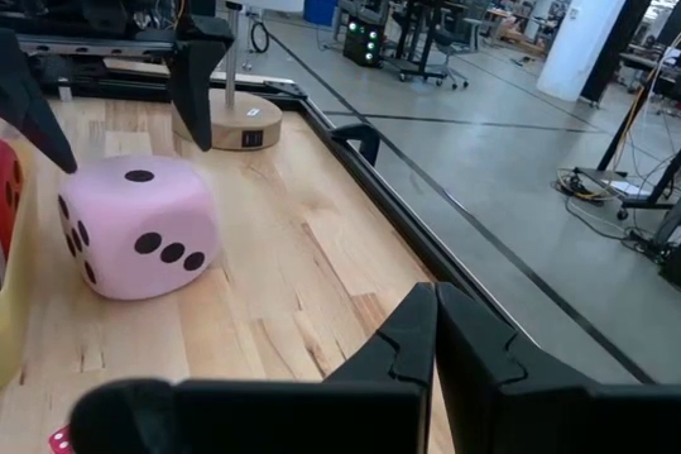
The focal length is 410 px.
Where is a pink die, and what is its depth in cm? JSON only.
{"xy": [134, 200], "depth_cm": 26.2}
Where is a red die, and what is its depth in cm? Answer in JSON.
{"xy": [10, 181], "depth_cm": 26.3}
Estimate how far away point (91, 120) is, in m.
0.491
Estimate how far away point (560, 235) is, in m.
2.518
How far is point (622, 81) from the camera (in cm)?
566.7
